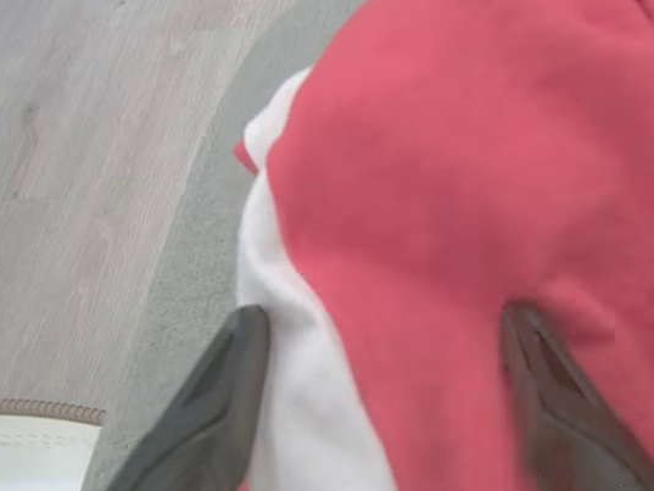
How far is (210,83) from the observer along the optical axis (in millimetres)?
898

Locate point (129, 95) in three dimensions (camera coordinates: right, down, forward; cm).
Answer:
(-29.4, -22.5, 93.2)

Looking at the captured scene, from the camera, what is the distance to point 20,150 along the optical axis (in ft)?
3.05

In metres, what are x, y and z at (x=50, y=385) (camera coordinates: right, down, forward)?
(-0.310, 0.159, 0.691)

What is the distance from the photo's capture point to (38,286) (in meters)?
0.78

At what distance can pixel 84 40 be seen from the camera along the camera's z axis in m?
1.05

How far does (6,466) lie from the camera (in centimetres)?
50.5

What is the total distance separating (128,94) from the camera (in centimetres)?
93.4

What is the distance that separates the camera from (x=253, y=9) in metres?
0.97

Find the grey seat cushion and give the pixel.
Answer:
(186, 267)

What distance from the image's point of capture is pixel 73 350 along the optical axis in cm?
71.2
